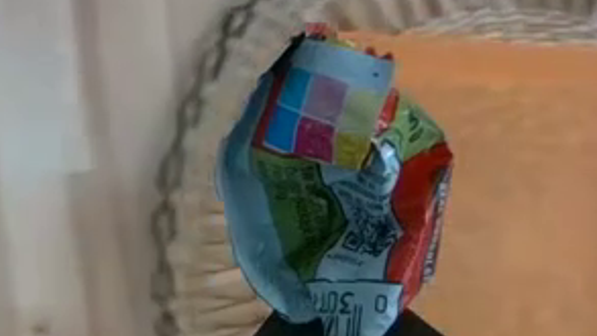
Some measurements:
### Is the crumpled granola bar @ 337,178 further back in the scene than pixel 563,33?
no

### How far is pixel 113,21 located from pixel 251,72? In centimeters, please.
around 6.9 cm

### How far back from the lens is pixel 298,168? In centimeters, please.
around 8.7 cm

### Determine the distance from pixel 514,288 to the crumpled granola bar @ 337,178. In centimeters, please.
around 28.6 cm

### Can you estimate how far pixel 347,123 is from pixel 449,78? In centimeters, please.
around 26.2 cm

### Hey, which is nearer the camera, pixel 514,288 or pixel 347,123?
pixel 347,123

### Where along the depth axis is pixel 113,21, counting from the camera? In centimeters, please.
around 31.2 cm

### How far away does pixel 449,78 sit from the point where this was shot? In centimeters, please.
around 33.7 cm

